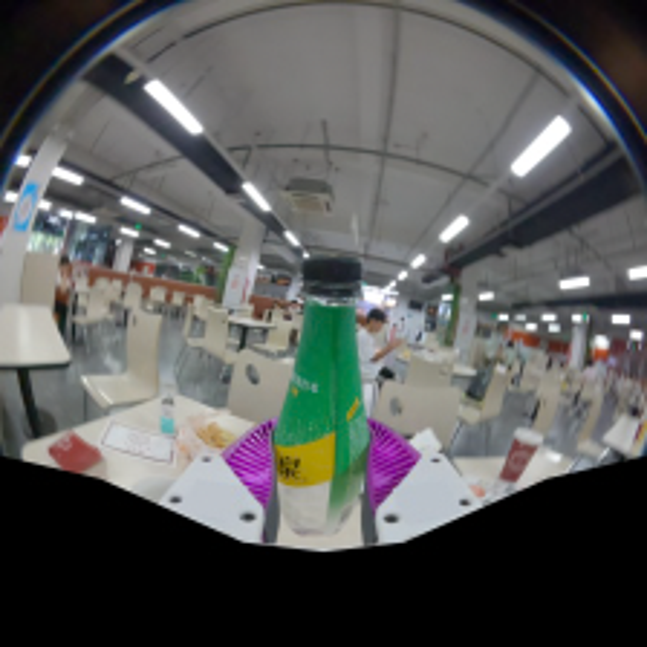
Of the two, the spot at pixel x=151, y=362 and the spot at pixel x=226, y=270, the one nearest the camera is the spot at pixel x=151, y=362.
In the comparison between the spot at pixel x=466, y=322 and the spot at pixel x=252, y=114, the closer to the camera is the spot at pixel x=252, y=114.
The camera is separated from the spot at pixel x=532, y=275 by 4.80 m.
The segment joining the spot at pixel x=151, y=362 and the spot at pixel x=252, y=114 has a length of 3.52 m.
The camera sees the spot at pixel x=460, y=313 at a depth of 6.00 m.
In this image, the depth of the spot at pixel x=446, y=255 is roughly 6.06 m.
